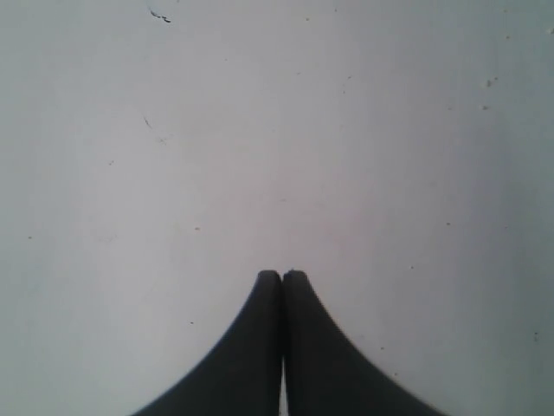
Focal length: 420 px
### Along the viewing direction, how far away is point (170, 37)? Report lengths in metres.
0.286

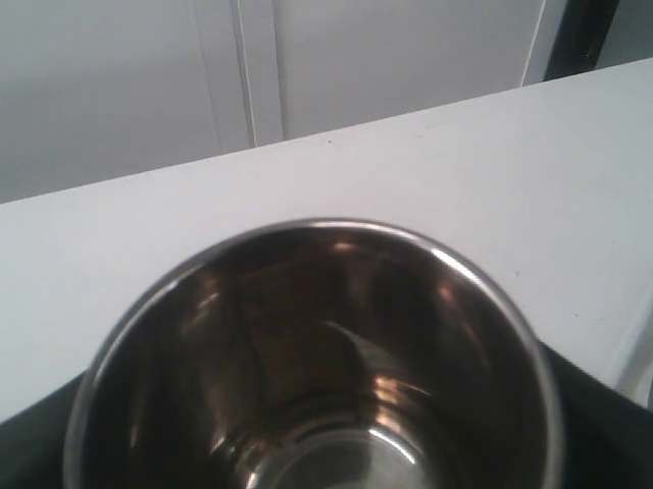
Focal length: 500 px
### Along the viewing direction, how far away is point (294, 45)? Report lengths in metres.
0.832

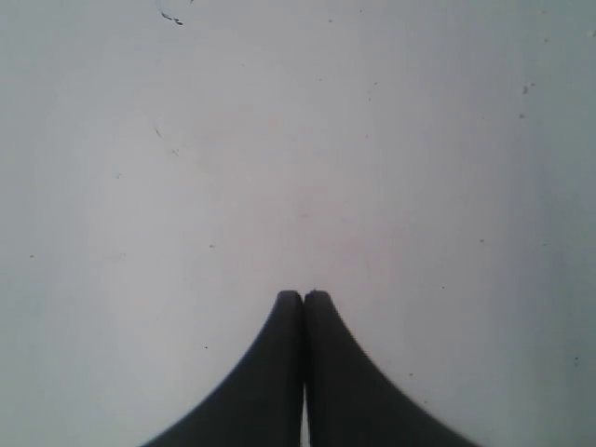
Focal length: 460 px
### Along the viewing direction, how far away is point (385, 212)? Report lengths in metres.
0.283

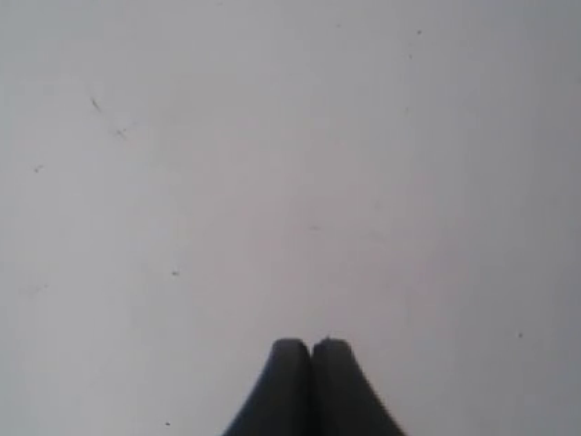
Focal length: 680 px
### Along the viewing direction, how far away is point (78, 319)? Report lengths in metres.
0.282

